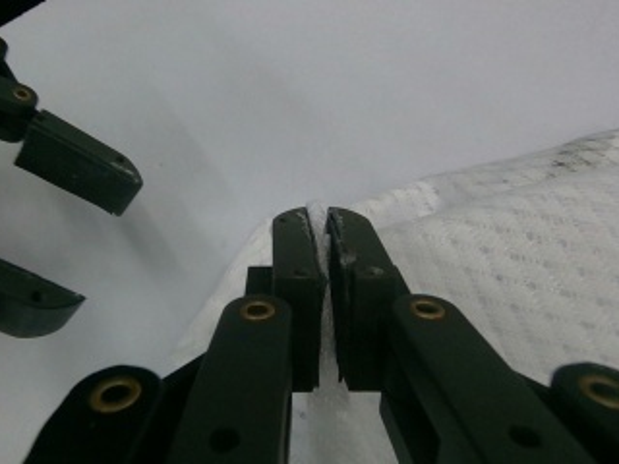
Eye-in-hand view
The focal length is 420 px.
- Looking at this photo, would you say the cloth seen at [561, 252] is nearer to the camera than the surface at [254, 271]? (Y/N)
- N
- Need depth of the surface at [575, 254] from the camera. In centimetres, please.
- 15.5 centimetres
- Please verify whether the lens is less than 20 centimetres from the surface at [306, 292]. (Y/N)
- Y
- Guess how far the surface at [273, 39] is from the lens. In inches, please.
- 9.3 inches
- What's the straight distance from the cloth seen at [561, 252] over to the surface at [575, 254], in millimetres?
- 5 millimetres
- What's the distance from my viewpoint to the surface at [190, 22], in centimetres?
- 25.4 centimetres
